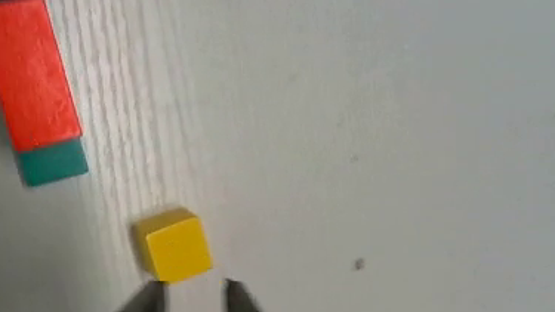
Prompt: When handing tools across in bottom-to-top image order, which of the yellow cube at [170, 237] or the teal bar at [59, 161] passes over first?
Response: the yellow cube

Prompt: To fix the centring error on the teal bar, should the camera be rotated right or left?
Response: left

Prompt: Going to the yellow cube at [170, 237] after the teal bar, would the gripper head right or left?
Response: right

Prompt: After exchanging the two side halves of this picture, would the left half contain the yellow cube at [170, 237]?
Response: no

